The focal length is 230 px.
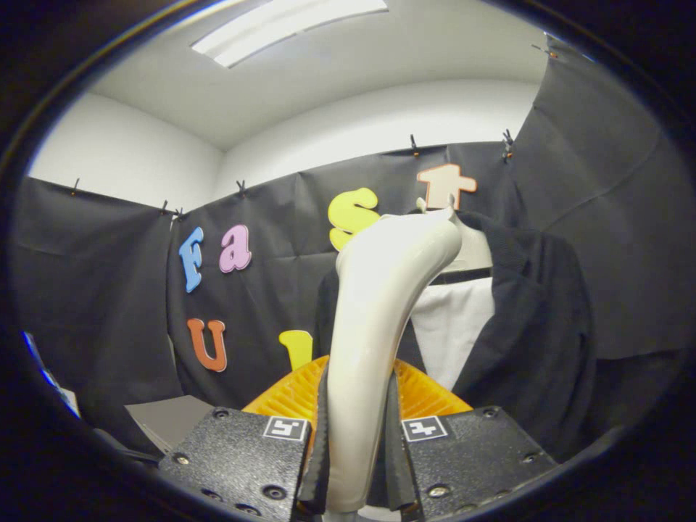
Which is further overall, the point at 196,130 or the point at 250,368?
the point at 196,130

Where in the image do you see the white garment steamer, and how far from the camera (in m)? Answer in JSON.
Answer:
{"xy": [376, 318], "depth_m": 0.113}

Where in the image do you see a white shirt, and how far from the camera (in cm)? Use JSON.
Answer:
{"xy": [452, 327], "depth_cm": 25.9}

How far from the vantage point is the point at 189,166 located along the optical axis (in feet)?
4.65

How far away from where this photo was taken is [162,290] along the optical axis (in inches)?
36.82

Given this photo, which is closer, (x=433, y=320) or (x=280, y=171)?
(x=433, y=320)

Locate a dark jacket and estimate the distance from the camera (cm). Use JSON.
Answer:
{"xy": [536, 327], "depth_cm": 18.8}

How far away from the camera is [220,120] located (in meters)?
1.35

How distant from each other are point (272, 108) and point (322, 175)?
1168mm

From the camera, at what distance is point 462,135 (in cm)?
82.9

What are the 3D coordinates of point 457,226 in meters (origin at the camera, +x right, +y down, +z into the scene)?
(0.155, -0.057, 0.302)

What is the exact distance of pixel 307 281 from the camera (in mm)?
776

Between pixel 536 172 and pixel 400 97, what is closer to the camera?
pixel 536 172

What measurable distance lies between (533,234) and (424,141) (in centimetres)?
85.2

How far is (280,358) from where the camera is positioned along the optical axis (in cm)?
76.7

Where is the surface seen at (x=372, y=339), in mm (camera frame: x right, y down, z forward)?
(12, 45, 109)

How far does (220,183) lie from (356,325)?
187.0cm

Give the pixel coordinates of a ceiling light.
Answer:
(285, 26)

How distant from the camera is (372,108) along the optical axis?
42.39 inches

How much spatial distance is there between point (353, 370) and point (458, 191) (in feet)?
2.23

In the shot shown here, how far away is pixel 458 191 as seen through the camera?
0.62 metres
